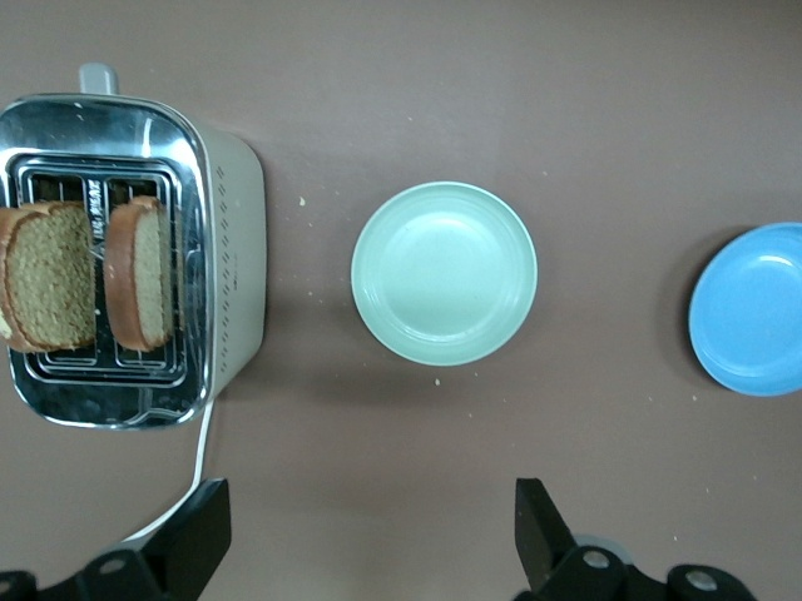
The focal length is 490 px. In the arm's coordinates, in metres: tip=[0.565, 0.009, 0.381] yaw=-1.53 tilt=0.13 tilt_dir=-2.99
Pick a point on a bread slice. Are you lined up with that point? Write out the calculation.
Bread slice: pixel (138, 234)
Going straight down, the gripper lands at: (390, 286)
Error right in the picture ≈ -0.160 m
Error up in the picture ≈ 0.076 m
Picture right, in the arm's axes = (cos(yaw), sin(yaw)) = (cos(-1.53), sin(-1.53)) = (0.041, -0.999)
Picture up, in the arm's axes = (-sin(yaw), cos(yaw)) = (0.999, 0.041)
Move = error right * picture right + error up * picture up = -0.160 * (0.041, -0.999) + 0.076 * (0.999, 0.041) = (0.069, 0.163) m
New position = tip + move = (0.565, 0.009) + (0.069, 0.163) = (0.634, 0.172) m
Distance to move = sqrt(0.069^2 + 0.163^2) = 0.177 m
Lined up (within 0.02 m)? 0.177 >= 0.02, so no
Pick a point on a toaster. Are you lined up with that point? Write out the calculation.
Toaster: pixel (95, 147)
Going straight down, the gripper lands at: (390, 286)
Error right in the picture ≈ -0.198 m
Error up in the picture ≈ 0.134 m
Picture right, in the arm's axes = (cos(yaw), sin(yaw)) = (cos(-1.53), sin(-1.53)) = (0.041, -0.999)
Picture up, in the arm's axes = (-sin(yaw), cos(yaw)) = (0.999, 0.041)
Move = error right * picture right + error up * picture up = -0.198 * (0.041, -0.999) + 0.134 * (0.999, 0.041) = (0.126, 0.203) m
New position = tip + move = (0.565, 0.009) + (0.126, 0.203) = (0.691, 0.212) m
Distance to move = sqrt(0.126^2 + 0.203^2) = 0.239 m
Lined up (within 0.02 m)? 0.239 >= 0.02, so no
